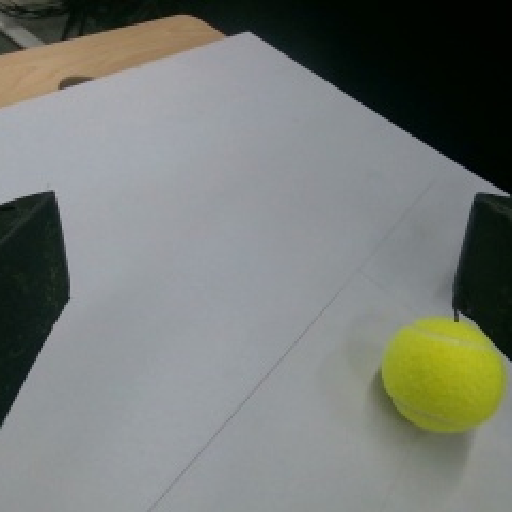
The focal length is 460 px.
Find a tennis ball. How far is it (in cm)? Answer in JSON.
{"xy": [440, 365], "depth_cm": 25.0}
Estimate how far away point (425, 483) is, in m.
0.266
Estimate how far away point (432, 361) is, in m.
0.253
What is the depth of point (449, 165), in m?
0.528
